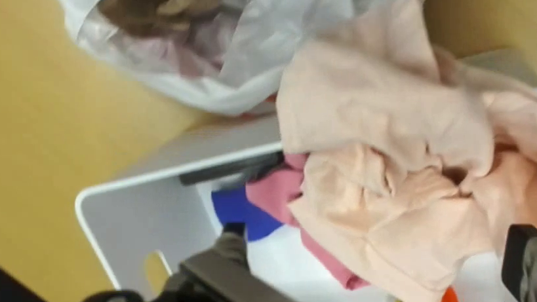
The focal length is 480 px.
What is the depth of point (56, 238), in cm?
70.7
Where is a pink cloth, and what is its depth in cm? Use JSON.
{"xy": [271, 192], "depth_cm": 43.9}
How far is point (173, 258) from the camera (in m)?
0.520
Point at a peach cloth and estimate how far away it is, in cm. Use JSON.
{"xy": [405, 120], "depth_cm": 28.0}
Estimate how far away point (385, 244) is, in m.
0.337
